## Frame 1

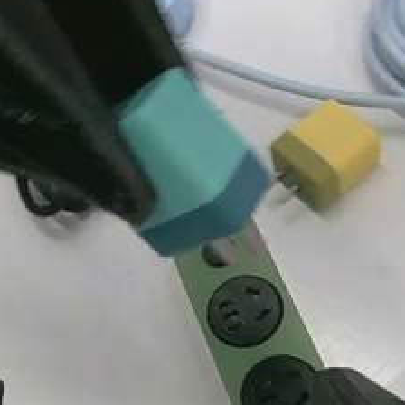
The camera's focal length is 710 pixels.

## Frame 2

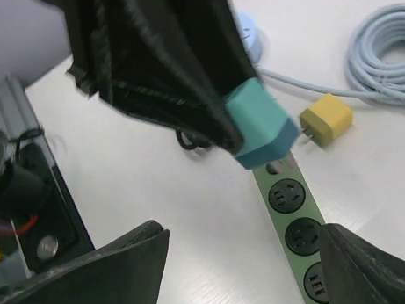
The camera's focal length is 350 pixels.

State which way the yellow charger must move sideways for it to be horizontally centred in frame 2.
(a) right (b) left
b
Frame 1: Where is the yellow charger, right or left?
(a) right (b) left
a
